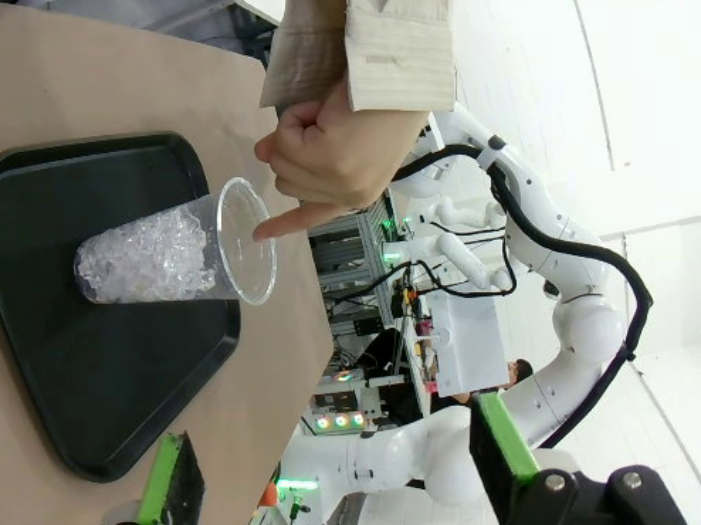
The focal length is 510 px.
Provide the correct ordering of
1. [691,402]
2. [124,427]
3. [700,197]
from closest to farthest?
[124,427]
[691,402]
[700,197]

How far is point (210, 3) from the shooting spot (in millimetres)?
1059

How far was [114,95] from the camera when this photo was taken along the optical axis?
0.457m

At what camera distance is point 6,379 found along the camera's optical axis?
11.35 inches

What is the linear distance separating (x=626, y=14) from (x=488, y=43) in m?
1.182

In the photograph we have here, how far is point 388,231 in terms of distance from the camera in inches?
116.34

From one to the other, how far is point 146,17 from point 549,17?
2.975 metres

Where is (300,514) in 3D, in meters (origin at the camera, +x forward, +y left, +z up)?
(0.912, 0.095, -0.490)

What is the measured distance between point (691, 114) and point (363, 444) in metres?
4.047

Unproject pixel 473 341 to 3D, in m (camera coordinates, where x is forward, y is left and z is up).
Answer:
(2.625, -0.649, -0.410)

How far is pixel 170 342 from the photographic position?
49.7 cm

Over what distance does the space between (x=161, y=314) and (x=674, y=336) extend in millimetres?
4714

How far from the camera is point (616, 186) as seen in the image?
3799 millimetres

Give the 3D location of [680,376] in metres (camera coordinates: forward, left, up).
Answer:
(3.648, -2.806, -0.926)

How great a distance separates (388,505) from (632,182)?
124.74 inches

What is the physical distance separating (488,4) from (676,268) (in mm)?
2686

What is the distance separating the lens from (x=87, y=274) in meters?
0.369

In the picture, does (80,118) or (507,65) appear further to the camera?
(507,65)

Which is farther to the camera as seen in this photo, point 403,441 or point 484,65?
point 484,65

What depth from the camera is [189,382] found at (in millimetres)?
508

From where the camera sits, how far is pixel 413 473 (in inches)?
35.10

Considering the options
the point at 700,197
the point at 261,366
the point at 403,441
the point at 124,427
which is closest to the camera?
the point at 124,427
